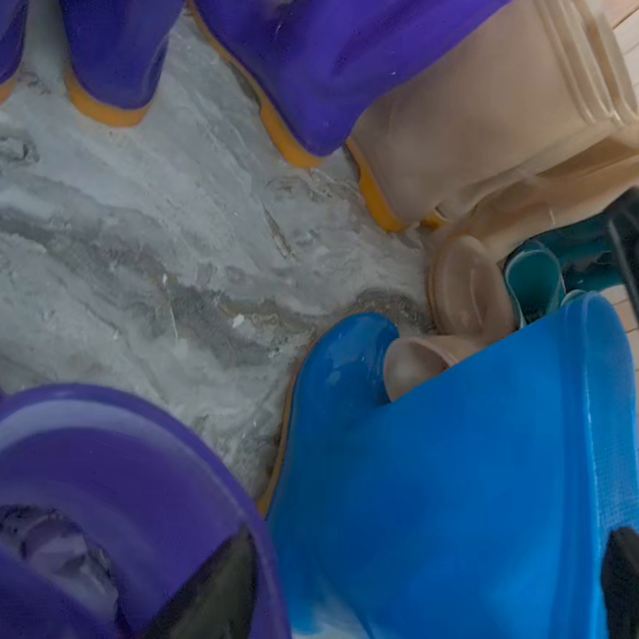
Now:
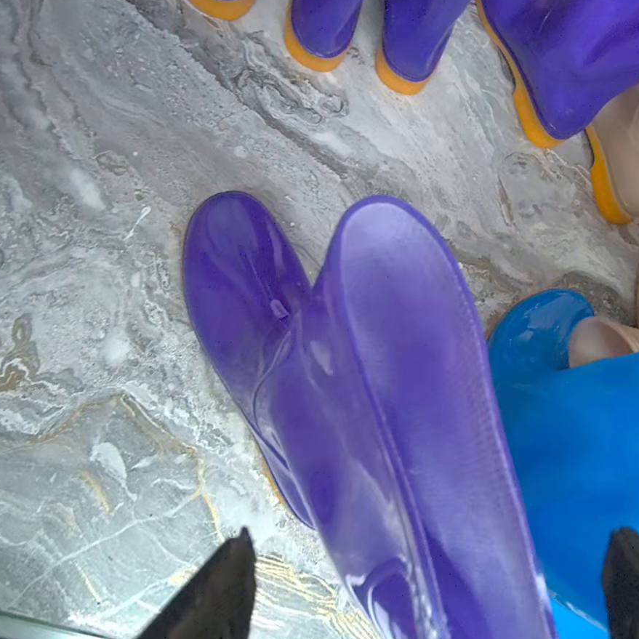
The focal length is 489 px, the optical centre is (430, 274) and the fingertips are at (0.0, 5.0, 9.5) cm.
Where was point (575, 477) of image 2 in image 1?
[434, 519]
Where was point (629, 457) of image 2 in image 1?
[482, 479]
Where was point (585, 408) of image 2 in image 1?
[419, 439]
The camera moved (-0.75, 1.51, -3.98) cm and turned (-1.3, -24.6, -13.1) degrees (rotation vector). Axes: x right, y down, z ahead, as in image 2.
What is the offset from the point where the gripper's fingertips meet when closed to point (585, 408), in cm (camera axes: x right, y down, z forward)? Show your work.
Same point in image 1: (419, 439)
Lens distortion: small
With the camera's turn undone = (419, 439) rotated by (1.3, 24.6, 13.1) degrees = (597, 456)
Disparity in y = 456 - 408 = 48 px
Pixels from centre = 456 - 274 = 182 px
Depth = (focal length * move down - pixels from centre * move ahead) / disparity = (489 * 1.51 - 182 * (-3.98)) / 48 = (738.39 - (-724.36)) / 48 = 1462.75 / 48 = 30.5 cm
Right of the camera ≈ 9.6 cm
Down from the camera ≈ 7.8 cm
From the fingertips = (right, down, depth) - fingertips = (9.6, 7.8, 30.5) - (0.0, 5.0, 9.5) = (9.6, 2.8, 21.0) cm
Between the fingers? no
